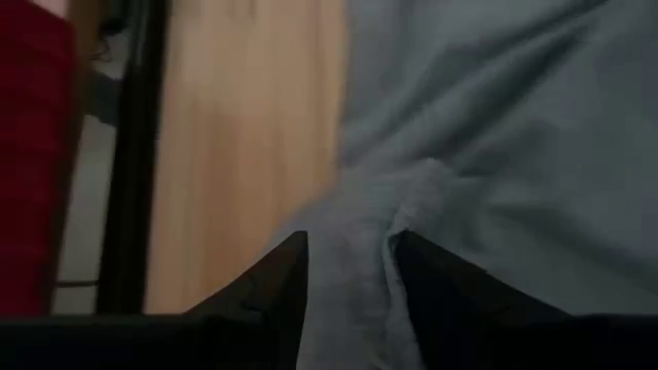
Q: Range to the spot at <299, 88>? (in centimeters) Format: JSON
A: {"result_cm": 18.3}
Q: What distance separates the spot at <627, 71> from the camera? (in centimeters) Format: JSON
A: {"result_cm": 11.9}
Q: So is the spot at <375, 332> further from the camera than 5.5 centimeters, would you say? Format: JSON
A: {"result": true}
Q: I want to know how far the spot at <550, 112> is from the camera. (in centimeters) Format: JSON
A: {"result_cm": 12.7}
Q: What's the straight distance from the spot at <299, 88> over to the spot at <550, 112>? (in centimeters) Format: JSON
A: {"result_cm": 11.9}
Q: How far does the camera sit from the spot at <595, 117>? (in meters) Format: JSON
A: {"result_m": 0.120}
